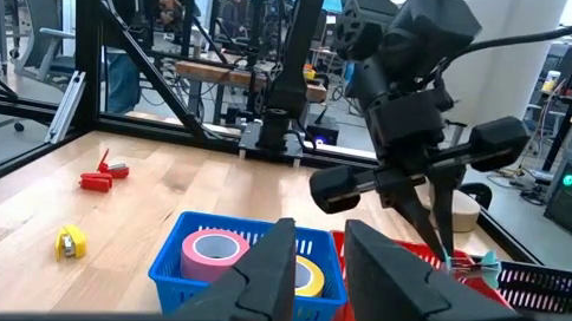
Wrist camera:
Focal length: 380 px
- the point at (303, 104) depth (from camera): 73 centimeters
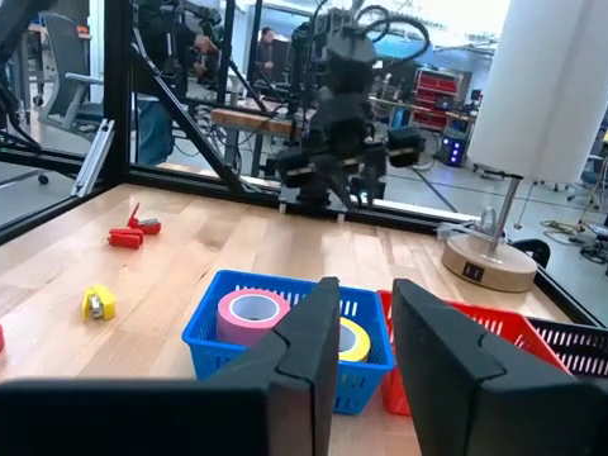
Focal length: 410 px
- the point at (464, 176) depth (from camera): 458 centimeters
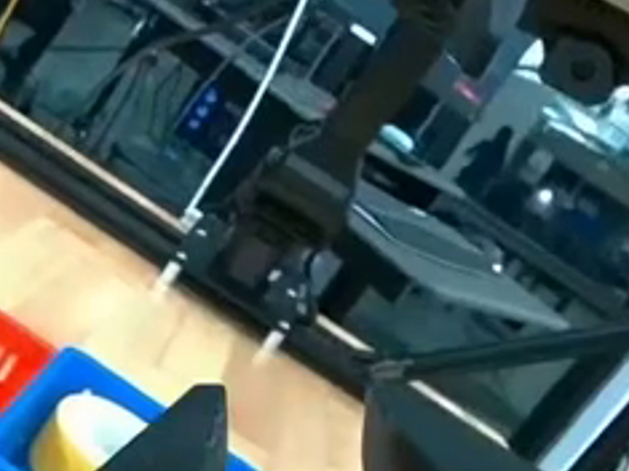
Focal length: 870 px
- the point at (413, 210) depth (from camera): 156 centimeters
